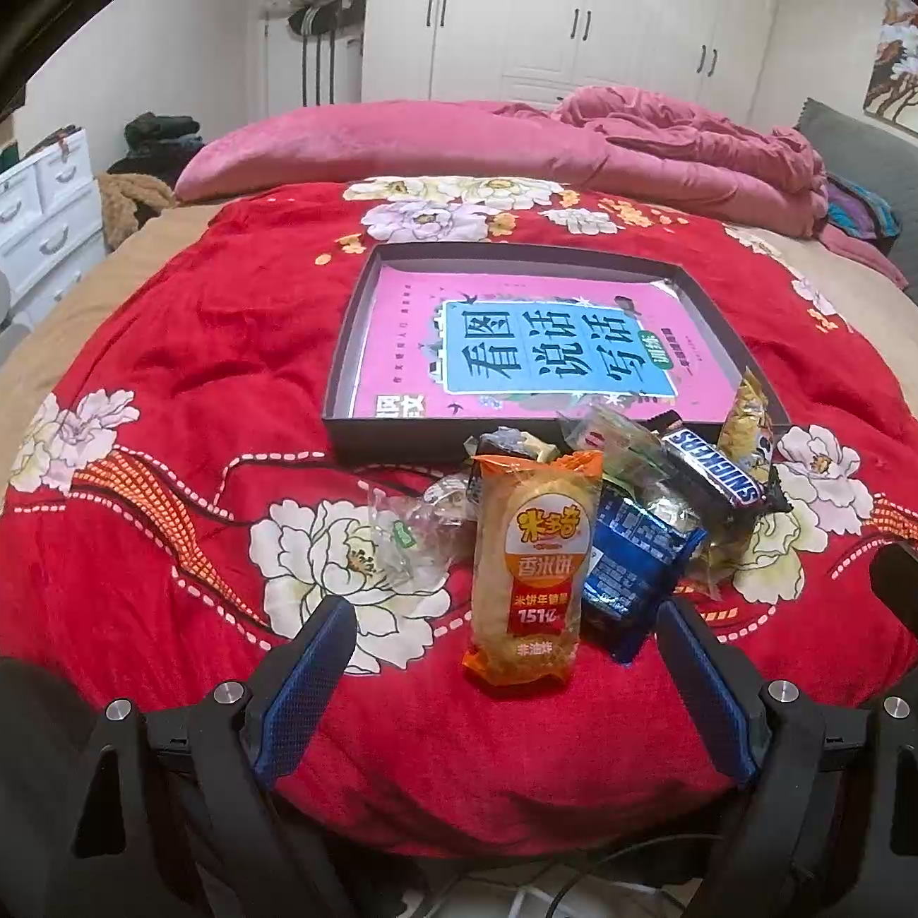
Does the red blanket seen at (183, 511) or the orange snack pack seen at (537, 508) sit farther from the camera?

The red blanket.

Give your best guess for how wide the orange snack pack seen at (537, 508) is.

4.6 cm.

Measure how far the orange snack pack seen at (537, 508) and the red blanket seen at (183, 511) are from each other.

19.8 cm.

